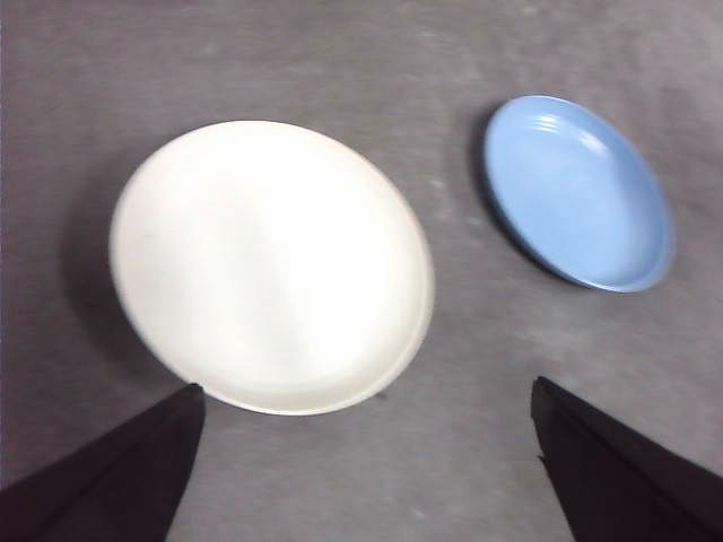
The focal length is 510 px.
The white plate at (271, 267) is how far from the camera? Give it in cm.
34.9 centimeters.
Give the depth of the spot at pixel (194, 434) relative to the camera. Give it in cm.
About 11.7 centimeters.
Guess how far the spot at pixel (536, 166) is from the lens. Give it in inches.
19.1 inches from the camera.
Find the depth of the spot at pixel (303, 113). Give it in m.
The spot at pixel (303, 113) sits about 0.414 meters away.
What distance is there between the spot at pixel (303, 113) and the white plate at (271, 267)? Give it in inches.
Straight line: 5.6 inches.
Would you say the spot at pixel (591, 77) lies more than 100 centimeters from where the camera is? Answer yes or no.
No
